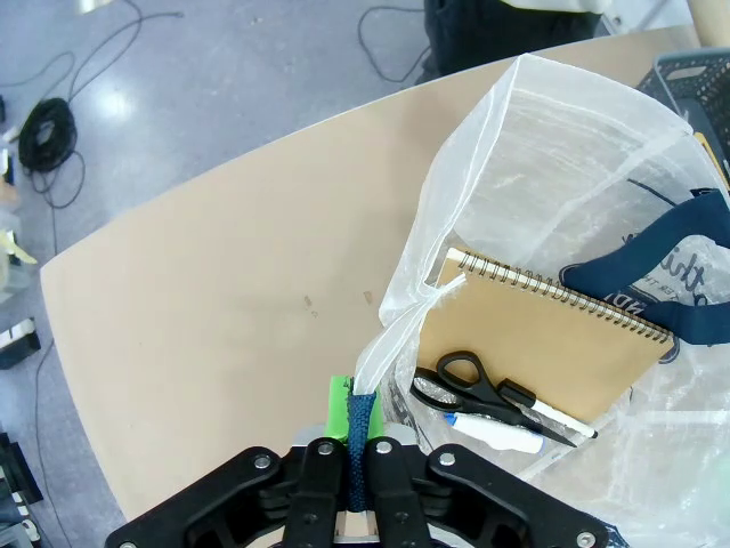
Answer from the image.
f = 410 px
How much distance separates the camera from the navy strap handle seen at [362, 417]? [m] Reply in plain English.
The picture puts the navy strap handle seen at [362, 417] at a depth of 0.12 m.

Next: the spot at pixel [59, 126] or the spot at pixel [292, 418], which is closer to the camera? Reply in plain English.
In the depth comparison of the spot at pixel [59, 126] and the spot at pixel [292, 418], the closer one is the spot at pixel [292, 418].

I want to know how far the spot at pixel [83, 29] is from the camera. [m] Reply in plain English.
Looking through the camera, the spot at pixel [83, 29] is about 1.46 m away.

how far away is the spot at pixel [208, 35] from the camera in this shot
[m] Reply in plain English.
The picture puts the spot at pixel [208, 35] at a depth of 1.40 m.

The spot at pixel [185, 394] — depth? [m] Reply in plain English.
The spot at pixel [185, 394] appears at a camera distance of 0.39 m.

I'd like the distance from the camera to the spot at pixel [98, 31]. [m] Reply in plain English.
Measured from the camera, the spot at pixel [98, 31] is 1.45 m away.

